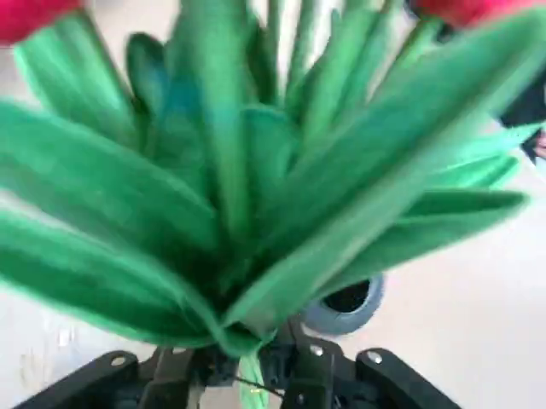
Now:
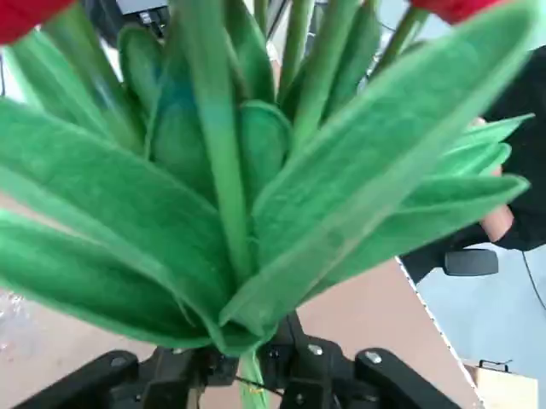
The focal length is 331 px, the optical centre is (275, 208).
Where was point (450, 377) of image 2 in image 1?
out of view
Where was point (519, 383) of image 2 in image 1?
out of view
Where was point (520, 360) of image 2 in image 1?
out of view
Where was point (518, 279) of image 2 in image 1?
out of view
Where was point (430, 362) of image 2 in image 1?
out of view
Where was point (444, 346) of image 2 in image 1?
out of view
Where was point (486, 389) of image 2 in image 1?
out of view
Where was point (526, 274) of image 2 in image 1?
out of view
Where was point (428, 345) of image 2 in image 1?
out of view
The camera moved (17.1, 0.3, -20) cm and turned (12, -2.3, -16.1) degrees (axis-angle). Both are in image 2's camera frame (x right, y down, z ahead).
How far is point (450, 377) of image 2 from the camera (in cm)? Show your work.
Match in image 1: out of view, so can't triangulate
Estimated depth ≈ 78.5 cm
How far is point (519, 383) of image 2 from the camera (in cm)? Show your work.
Match in image 1: out of view, so can't triangulate
Estimated depth ≈ 144.7 cm
